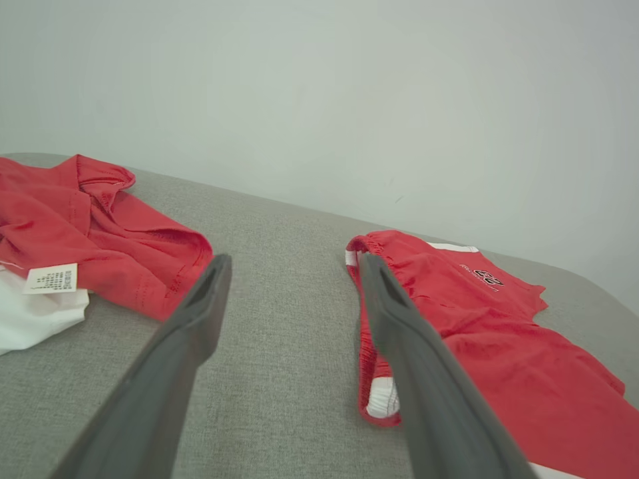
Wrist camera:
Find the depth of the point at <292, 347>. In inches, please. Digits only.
9.4

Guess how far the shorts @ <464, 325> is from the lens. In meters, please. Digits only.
0.300

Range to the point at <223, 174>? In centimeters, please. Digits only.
60.1

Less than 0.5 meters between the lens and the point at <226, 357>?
yes

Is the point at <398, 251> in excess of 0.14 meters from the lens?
yes

